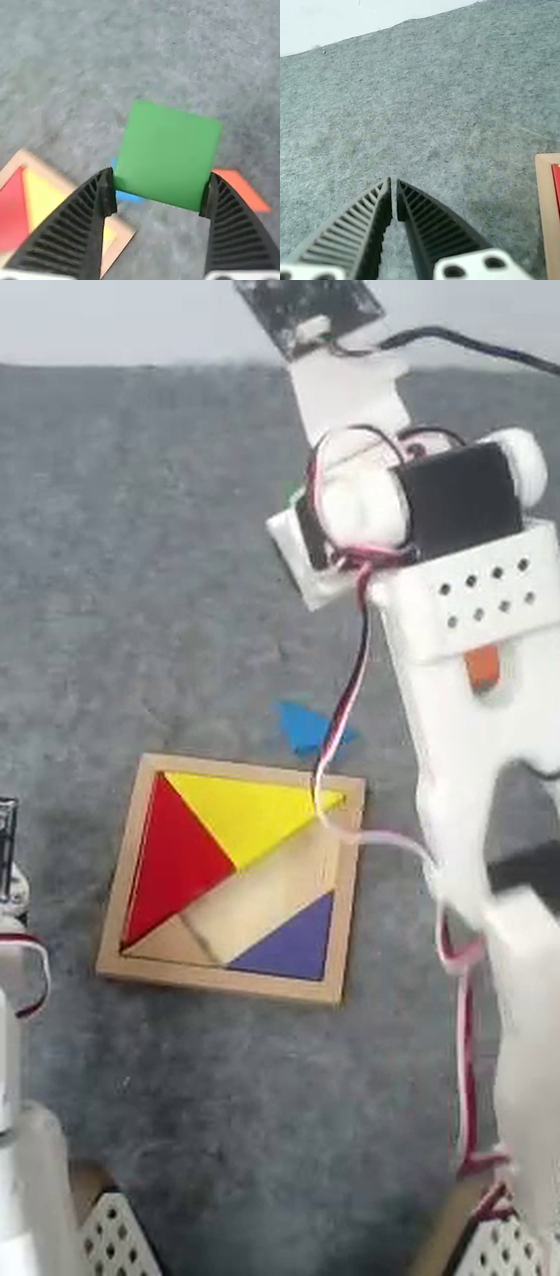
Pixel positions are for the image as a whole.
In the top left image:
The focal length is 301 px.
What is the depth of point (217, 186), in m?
0.113
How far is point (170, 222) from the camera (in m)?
0.271
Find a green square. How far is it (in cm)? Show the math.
Position in the image: (169, 150)
Edges: (122, 142), (212, 167)
Size in the image = √((212 - 122)² + (167 - 142)²) = 93 px
Real size ≈ 3.6 cm
Distance from the camera = focal length × real size / size in the image = 301 × 3.6 / 93 = 11.7 cm
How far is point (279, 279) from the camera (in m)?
0.074
